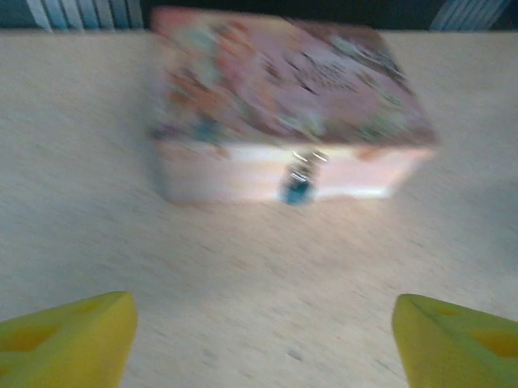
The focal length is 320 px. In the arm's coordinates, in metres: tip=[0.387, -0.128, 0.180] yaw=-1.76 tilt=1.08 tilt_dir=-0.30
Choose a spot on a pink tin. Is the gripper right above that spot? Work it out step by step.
Pink tin: pixel (290, 111)
Where the gripper would land: (220, 365)
Error right in the image ≈ 0.037 m
Error up in the image ≈ 0.178 m
Image right, in the arm's axes = (cos(yaw), sin(yaw)) = (cos(-1.76), sin(-1.76)) = (-0.188, -0.982)
Image up, in the arm's axes = (-sin(yaw), cos(yaw)) = (0.982, -0.188)
Move = error right · image right + error up · image up = 0.037 · (-0.188, -0.982) + 0.178 · (0.982, -0.188) = (0.168, -0.070) m
Goal = tip + move = (0.387, -0.128) + (0.168, -0.070) = (0.555, -0.198) m
Distance to move = √(0.168² + (-0.070)²) = 0.182 m
Lined up (within 0.02 m)? 0.182 ≥ 0.02, so no
